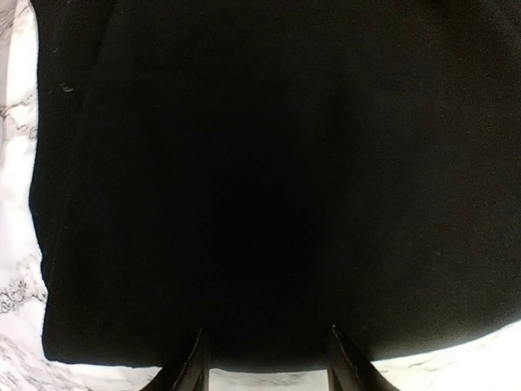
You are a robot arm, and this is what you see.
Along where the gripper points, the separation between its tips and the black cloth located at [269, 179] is 21 mm.
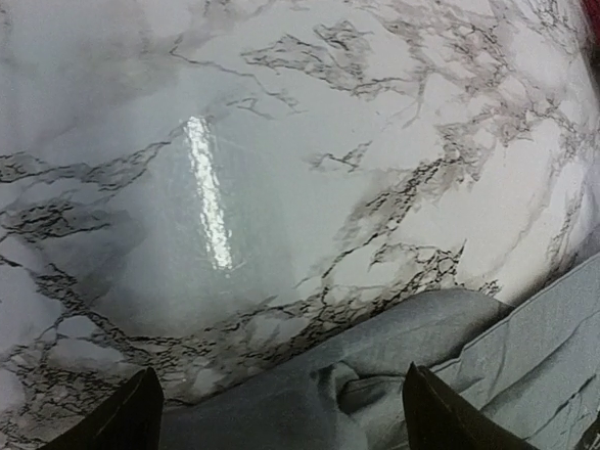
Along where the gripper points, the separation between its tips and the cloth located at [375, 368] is 50 mm.
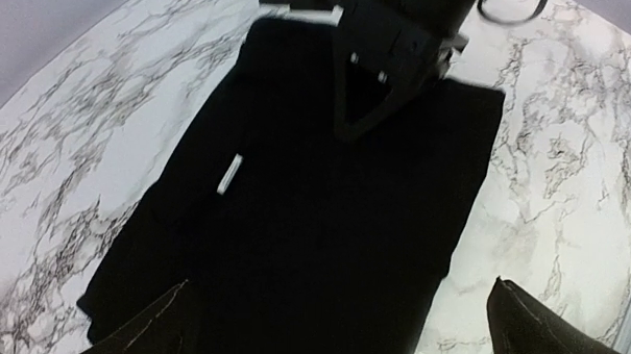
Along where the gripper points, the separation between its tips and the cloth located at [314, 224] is 135 mm.
